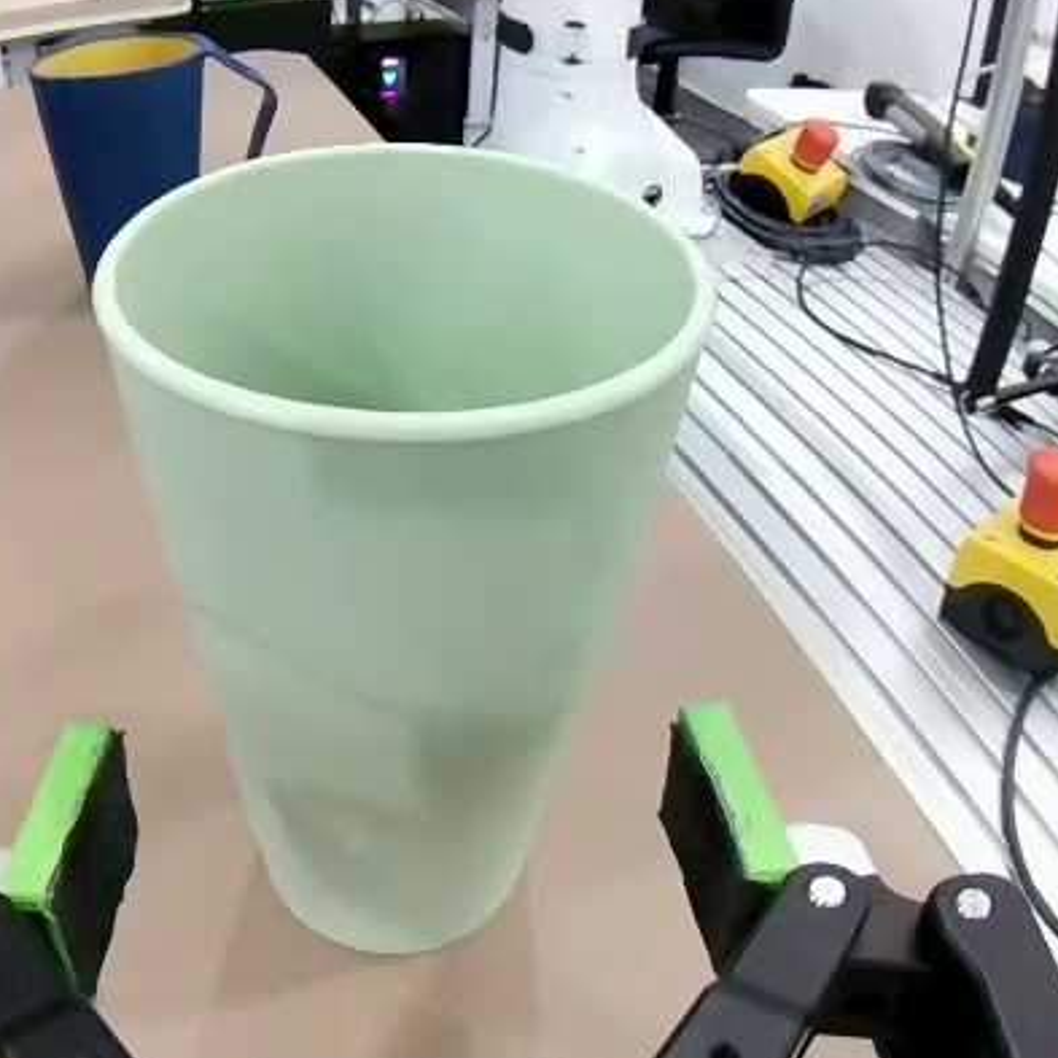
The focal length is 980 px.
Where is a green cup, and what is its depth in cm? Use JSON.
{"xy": [407, 362], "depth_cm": 18.3}
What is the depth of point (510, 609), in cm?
12.6
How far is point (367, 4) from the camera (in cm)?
252.6
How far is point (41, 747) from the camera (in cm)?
25.3
